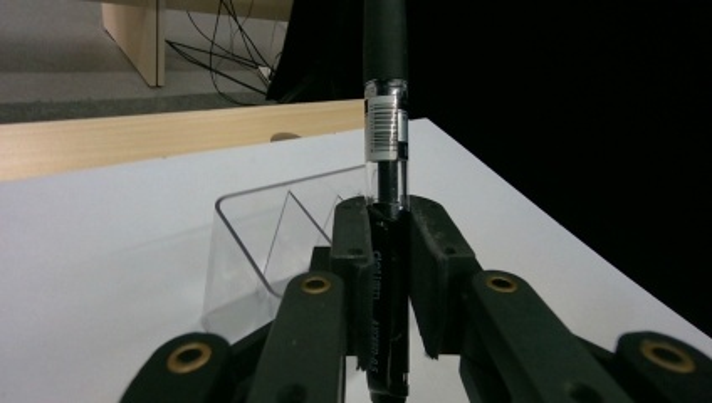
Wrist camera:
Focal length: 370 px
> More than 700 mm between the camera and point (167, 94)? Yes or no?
Yes.
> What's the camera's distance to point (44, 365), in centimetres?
18.4 cm.
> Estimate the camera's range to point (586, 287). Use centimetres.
39.6 cm.
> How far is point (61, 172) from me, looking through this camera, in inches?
11.7 in.
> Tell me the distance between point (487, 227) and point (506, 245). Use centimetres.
2.9 cm.
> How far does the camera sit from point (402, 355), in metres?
0.085 m.
